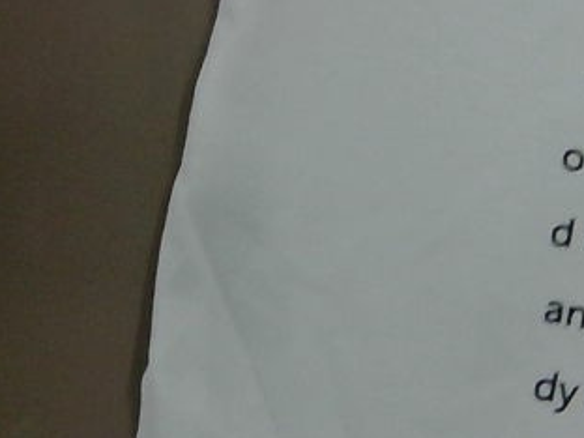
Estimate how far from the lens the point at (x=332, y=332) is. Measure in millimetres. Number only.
237
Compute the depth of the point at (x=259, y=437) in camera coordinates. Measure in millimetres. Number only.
237
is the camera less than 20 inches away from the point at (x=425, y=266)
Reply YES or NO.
YES.
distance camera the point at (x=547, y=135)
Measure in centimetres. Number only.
24.2
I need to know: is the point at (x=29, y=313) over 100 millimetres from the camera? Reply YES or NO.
YES.
